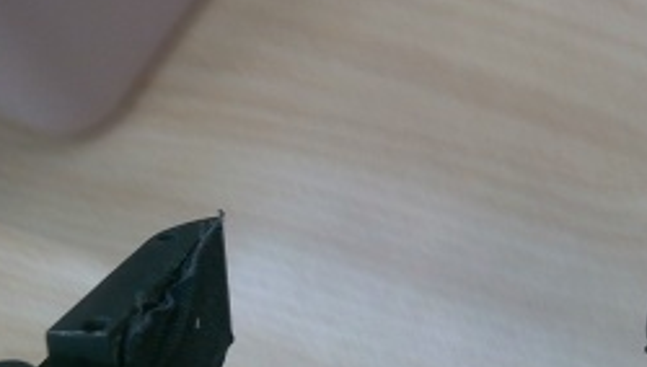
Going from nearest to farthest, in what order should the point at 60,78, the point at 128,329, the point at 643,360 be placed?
the point at 128,329 → the point at 643,360 → the point at 60,78

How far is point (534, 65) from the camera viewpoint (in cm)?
21.7

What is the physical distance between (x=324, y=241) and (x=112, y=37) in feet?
0.343

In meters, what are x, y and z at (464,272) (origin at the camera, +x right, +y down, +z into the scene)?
(0.047, 0.029, 0.180)

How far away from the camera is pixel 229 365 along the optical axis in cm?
17.5

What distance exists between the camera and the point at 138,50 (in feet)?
0.736

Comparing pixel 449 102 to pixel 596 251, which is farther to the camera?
pixel 449 102

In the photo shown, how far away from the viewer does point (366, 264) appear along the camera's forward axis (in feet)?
0.608

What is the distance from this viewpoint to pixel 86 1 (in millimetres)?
194

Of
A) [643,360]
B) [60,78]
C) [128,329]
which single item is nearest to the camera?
[128,329]

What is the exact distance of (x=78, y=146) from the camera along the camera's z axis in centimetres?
22.0

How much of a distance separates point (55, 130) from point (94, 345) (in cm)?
16.8

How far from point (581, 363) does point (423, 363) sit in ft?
0.160

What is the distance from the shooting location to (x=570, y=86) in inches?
8.28

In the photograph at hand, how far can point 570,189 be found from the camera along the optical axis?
190 millimetres

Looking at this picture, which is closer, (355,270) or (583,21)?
(355,270)

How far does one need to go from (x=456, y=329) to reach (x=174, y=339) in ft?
0.378

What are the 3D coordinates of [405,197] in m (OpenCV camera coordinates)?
(0.029, 0.005, 0.195)

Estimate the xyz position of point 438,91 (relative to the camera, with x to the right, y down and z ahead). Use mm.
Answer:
(45, -35, 216)

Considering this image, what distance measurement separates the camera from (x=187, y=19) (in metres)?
0.246

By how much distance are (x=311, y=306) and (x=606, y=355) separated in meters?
0.094

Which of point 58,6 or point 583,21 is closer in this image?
point 58,6
